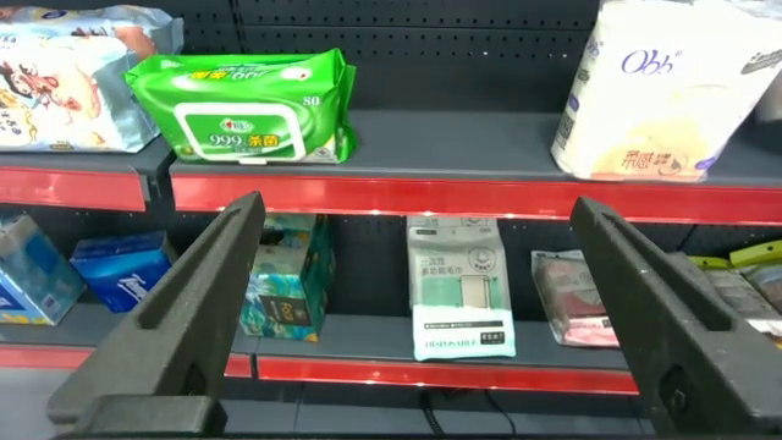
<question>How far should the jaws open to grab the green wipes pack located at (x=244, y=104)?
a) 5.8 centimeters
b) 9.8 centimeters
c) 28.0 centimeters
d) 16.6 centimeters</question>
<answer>b</answer>
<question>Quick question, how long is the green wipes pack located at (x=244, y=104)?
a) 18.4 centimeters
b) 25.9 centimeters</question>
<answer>a</answer>
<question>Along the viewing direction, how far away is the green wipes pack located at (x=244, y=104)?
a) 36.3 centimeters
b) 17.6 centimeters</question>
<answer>a</answer>
